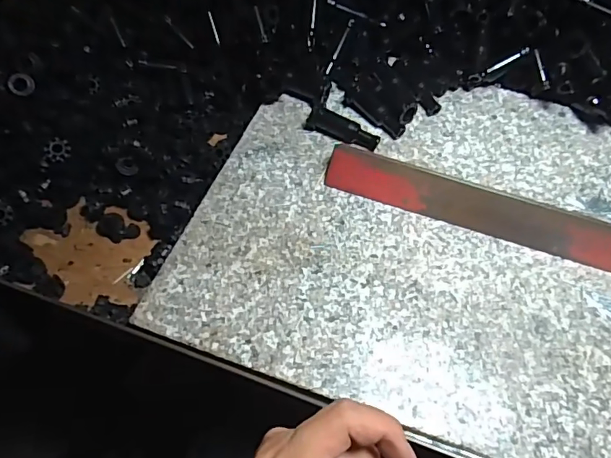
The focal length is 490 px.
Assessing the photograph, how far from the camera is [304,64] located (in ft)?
1.531

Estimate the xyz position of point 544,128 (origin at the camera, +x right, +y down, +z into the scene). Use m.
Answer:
(0.234, -0.099, 0.464)

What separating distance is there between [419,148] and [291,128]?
120 mm

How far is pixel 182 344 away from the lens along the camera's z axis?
33.6 cm

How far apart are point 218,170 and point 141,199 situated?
7.0 cm

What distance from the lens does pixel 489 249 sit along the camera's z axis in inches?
15.21

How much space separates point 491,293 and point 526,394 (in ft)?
0.246

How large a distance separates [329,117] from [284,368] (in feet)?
0.726

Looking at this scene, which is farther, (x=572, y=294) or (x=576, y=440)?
(x=572, y=294)

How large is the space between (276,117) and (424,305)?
0.721ft

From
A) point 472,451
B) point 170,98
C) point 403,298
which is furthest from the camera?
point 170,98

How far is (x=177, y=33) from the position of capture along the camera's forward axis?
469mm

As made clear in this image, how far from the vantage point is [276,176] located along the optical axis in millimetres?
416

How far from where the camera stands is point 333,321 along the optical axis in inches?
13.67

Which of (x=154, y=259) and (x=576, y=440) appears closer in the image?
(x=576, y=440)

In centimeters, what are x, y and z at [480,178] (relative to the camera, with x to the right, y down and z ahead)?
(15.5, -4.5, 42.5)

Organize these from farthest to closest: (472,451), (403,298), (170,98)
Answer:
(170,98)
(403,298)
(472,451)

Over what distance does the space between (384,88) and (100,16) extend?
27.0 centimetres

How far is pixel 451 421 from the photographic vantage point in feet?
1.030

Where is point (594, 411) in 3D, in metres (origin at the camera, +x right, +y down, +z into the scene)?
(0.193, 0.122, 0.321)

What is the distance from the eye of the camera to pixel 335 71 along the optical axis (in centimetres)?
47.2

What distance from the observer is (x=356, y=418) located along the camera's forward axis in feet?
0.708

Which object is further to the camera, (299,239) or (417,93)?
(417,93)
